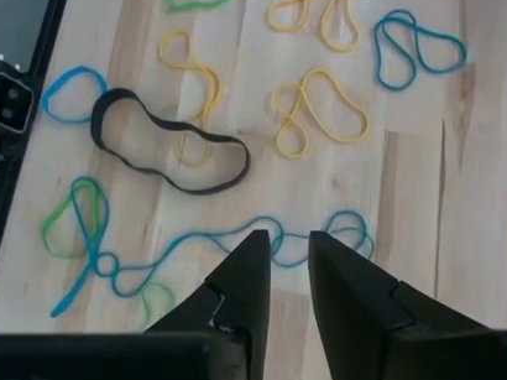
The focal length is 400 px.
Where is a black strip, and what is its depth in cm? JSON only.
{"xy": [116, 94], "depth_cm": 36.5}
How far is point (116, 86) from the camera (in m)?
0.370
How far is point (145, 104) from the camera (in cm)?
36.1
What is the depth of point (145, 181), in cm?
34.4
